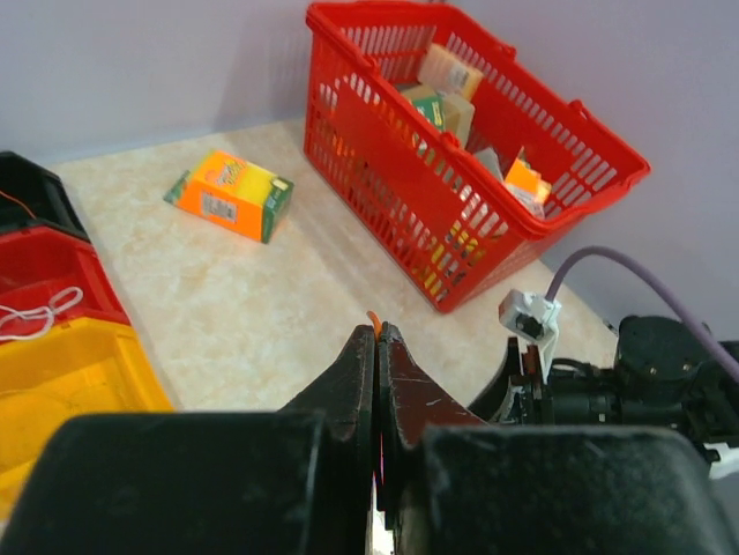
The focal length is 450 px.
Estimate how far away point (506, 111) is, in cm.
75.4
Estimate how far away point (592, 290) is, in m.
0.826
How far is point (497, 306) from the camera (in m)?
0.715
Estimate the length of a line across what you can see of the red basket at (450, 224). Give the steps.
Actual size ≈ 35.5 cm
Opposite edges: (347, 202), (514, 60)
Size in the image = √((514 - 347)² + (202 - 60)²) = 219 px
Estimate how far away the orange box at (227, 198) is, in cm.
62.9
